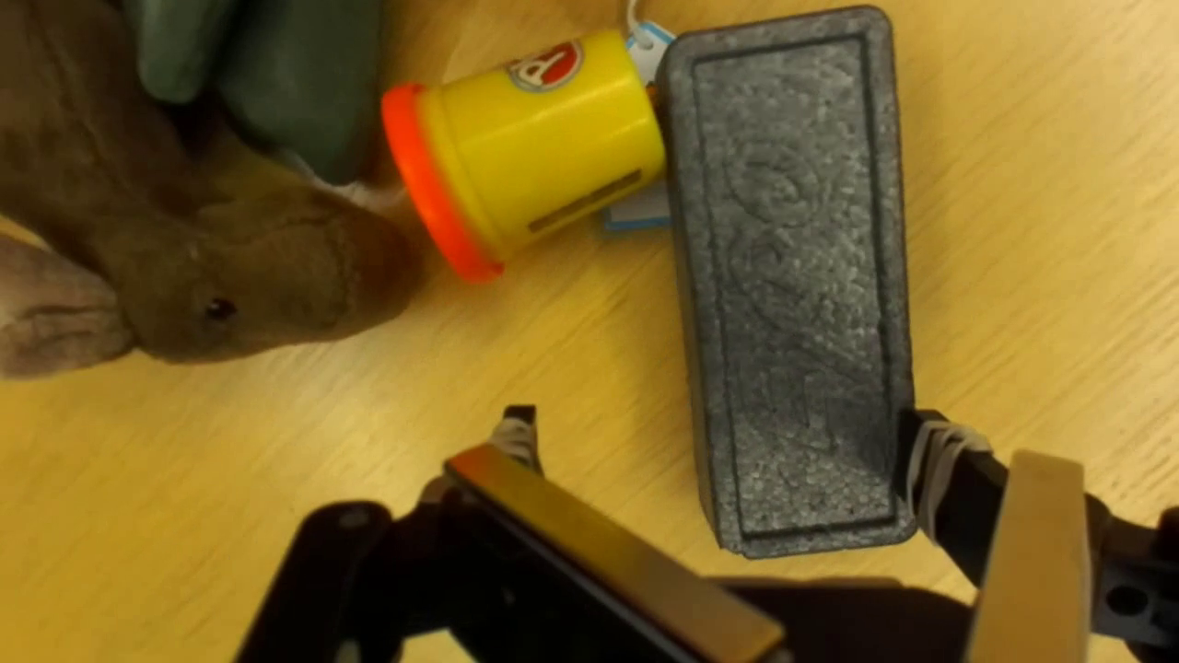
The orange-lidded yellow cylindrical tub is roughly 4 cm across.
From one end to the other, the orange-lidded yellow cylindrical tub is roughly 6 cm.
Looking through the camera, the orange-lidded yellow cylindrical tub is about 15 cm away.
